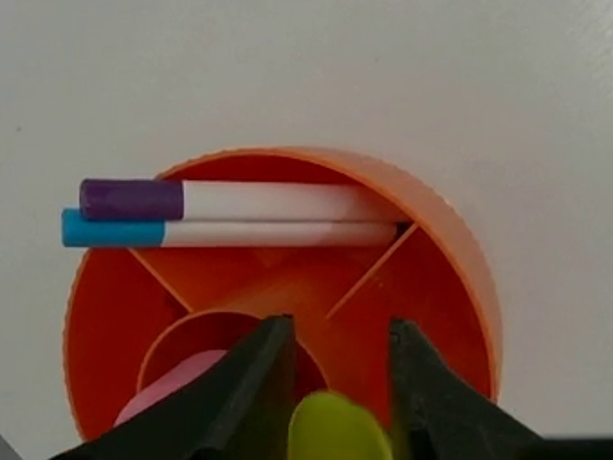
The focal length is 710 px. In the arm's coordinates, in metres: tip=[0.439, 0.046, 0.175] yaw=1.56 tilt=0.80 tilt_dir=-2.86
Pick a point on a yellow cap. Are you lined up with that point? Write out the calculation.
Yellow cap: at (338, 444)
Where the gripper would land, going straight down: (457, 249)
Error right in the image ≈ -0.002 m
Error up in the image ≈ -0.027 m
Image right, in the arm's axes = (cos(yaw), sin(yaw)) = (cos(1.56), sin(1.56)) = (0.011, 1.000)
Image up, in the arm's axes = (-sin(yaw), cos(yaw)) = (-1.000, 0.011)
Move = error right · image right + error up · image up = -0.002 · (0.011, 1.000) + (-0.027) · (-1.000, 0.011) = (0.027, -0.002) m
New position = tip + move = (0.439, 0.046) + (0.027, -0.002) = (0.466, 0.044) m
Length of the move = √(0.027² + (-0.002)²) = 0.027 m
Lined up (within 0.02 m)? 0.027 ≥ 0.02, so no
